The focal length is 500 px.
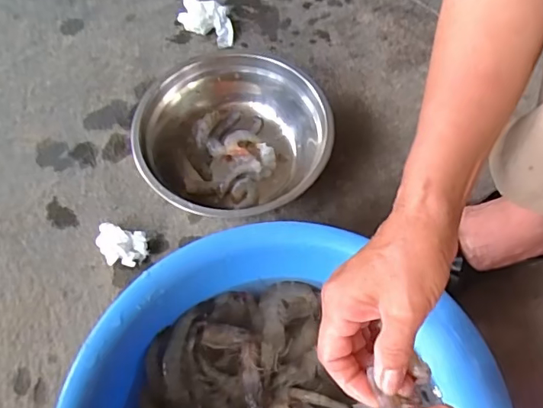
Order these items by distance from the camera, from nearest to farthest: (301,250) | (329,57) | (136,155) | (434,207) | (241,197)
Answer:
(434,207) → (301,250) → (136,155) → (241,197) → (329,57)

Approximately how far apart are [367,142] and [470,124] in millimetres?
311

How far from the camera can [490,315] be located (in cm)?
51.1

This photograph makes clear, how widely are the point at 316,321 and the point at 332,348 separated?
149 mm

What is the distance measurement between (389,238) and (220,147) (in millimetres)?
336

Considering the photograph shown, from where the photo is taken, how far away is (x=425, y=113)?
0.315 metres

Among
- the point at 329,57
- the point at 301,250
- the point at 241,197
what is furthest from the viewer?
the point at 329,57

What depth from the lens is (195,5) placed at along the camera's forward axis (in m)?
0.672

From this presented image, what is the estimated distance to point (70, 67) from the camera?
0.671 meters

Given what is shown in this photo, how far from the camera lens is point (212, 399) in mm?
433

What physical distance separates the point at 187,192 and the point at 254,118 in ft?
0.434

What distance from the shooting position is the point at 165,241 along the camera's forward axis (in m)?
0.556

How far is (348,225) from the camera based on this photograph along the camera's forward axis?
561 millimetres

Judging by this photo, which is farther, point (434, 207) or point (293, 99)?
point (293, 99)

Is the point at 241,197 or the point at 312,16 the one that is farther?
the point at 312,16

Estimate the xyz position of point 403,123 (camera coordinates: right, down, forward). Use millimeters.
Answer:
(166, -101, 623)

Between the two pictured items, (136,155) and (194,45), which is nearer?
(136,155)

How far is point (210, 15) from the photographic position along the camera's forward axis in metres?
0.668

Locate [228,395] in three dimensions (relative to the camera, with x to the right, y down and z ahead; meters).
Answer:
(-0.038, 0.167, 0.436)

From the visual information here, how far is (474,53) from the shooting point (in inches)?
11.84

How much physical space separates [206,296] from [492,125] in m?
0.279

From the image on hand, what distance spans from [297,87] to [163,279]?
27.2 cm

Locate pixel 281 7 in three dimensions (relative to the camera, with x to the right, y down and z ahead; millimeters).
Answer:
(15, -278, 712)
